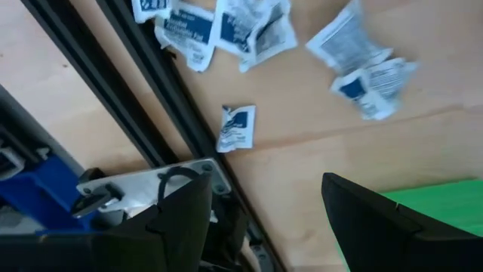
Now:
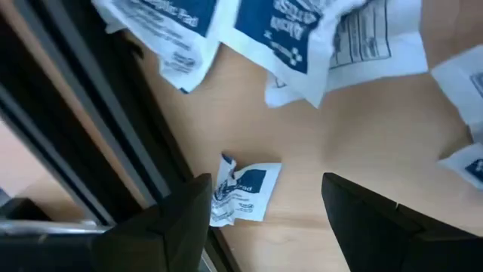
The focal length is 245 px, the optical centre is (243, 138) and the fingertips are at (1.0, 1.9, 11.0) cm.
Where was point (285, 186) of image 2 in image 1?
[260, 120]
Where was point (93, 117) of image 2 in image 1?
[157, 94]
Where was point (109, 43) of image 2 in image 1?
[162, 54]
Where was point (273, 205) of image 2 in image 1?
[256, 135]
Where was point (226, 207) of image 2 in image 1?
[229, 138]
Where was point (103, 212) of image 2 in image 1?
[157, 157]
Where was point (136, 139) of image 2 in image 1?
[182, 106]
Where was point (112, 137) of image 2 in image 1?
[168, 107]
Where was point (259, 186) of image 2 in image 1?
[246, 122]
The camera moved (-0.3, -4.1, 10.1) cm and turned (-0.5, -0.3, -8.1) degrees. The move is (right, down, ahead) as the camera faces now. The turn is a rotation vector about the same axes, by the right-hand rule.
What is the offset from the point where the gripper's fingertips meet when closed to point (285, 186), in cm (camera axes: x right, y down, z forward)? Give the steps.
Same point in image 1: (260, 120)
Lens distortion: small
With the camera's turn undone = (260, 120) rotated by (0.5, 0.3, 8.1) degrees = (264, 121)
Shift in y = 121 − 186 = -65 px
Pixels from centre = 121 − 138 = -17 px
Depth = (focal length × move down − pixels from centre × move ahead) / shift = (245 × (-4.1) − (-17) × 10.1) / (-65) = (-1004.5 − (-171.7)) / (-65) = -832.8 / (-65) = 12.8 cm
Right of the camera = (x − centre x) × depth / focal length = (285 − 243) × 12.8 / 245 = 2.2 cm
Down from the camera = (y − centre y) × depth / focal length = (186 − 138) × 12.8 / 245 = 2.5 cm
From the fingertips = (right, down, depth) − fingertips = (2.2, 2.5, 12.8) − (1.0, 1.9, 11.0) = (1.2, 0.6, 1.8) cm
Between the fingers? maybe
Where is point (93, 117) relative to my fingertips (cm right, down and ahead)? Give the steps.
Same point in image 1: (157, 94)
Lens distortion: small
With the camera's turn undone = (157, 94) rotated by (0.5, 0.3, 8.1) degrees = (165, 80)
Shift in x = 165 − 93 = 72 px
Pixels from centre = 165 − 243 = -78 px
Depth = (focal length × move right − pixels from centre × move ahead) / shift = (245 × (-0.3) − (-78) × 10.1) / 72 = (-73.5 − (-787.8)) / 72 = 714.3 / 72 = 9.9 cm
Right of the camera = (x − centre x) × depth / focal length = (93 − 243) × 9.9 / 245 = -6.1 cm
Down from the camera = (y − centre y) × depth / focal length = (117 − 138) × 9.9 / 245 = -0.8 cm
From the fingertips = (right, down, depth) − fingertips = (-6.1, -0.8, 9.9) − (1.0, 1.9, 11.0) = (-7.1, -2.7, -1.1) cm
Between the fingers? no
